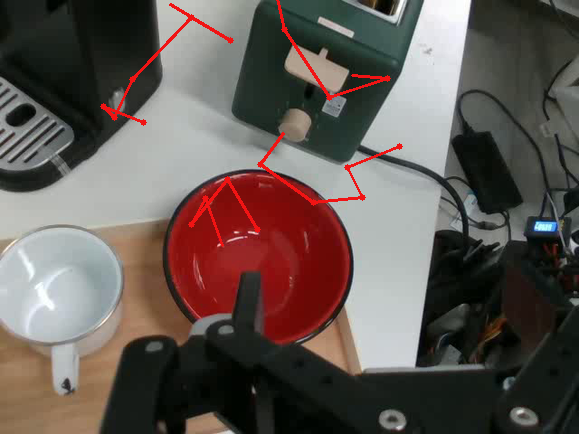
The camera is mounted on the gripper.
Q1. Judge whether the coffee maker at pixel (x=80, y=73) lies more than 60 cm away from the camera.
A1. nope

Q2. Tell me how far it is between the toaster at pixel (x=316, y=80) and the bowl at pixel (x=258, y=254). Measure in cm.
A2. 16.6

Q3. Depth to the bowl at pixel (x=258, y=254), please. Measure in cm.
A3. 50.1

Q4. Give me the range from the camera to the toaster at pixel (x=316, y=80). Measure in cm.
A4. 43.0

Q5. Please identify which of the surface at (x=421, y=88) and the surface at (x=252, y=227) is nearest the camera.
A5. surface at (x=252, y=227)

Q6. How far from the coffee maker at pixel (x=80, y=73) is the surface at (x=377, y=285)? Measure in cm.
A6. 32.2

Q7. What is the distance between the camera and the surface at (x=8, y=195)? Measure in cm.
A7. 48.3

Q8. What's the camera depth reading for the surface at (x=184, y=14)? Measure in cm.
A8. 61.6

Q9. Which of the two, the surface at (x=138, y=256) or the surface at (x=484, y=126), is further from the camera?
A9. surface at (x=484, y=126)

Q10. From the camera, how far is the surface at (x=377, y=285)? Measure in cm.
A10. 52.9

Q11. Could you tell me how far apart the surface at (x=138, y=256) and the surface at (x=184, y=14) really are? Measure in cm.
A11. 29.4

